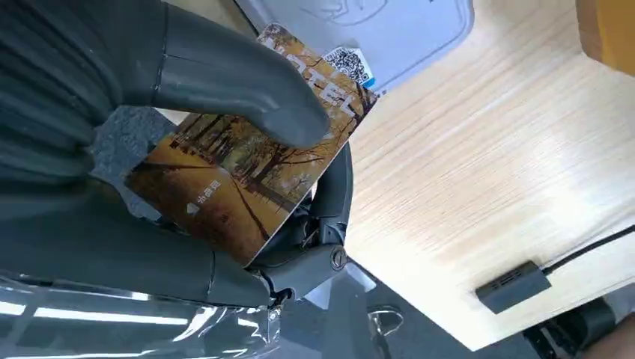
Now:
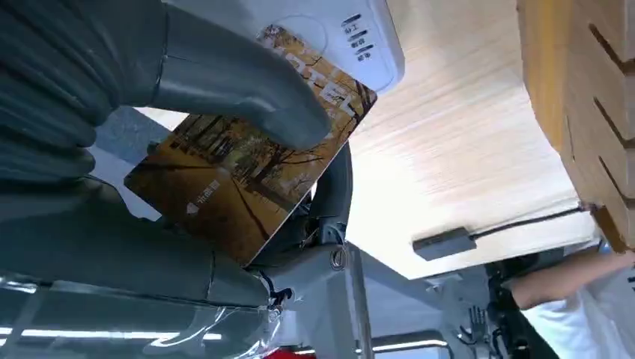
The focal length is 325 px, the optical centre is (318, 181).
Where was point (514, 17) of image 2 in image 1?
out of view
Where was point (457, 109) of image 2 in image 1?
[514, 90]
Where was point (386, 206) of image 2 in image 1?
[445, 238]
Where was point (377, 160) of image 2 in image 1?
[433, 170]
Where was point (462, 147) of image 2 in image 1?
[522, 143]
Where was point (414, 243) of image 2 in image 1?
[477, 291]
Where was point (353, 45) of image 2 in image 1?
out of view
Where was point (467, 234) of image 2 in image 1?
[538, 268]
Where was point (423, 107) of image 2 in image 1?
[478, 91]
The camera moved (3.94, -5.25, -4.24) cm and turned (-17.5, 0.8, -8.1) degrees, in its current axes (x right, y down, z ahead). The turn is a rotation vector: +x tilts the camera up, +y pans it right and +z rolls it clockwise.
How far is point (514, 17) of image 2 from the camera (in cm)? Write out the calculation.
Same point in image 1: out of view, so can't triangulate
Depth by eye ≈ 17.7 cm
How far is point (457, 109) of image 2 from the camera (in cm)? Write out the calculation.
Same point in image 1: (514, 90)
Lens distortion: small
Corrected for the turn = (514, 90) rotated by (17.5, -0.8, 8.1) degrees = (553, 5)
Disparity in y = 5 − 109 = -104 px
Pixels from centre = 5 − 181 = -176 px
Depth = (focal length × move down − pixels from centre × move ahead) ÷ disparity = (325 × (-5.25) − (-176) × (-4.24)) ÷ (-104) = (-1706.25 − 746.24) ÷ (-104) = -2452.49 ÷ (-104) = 23.6 cm
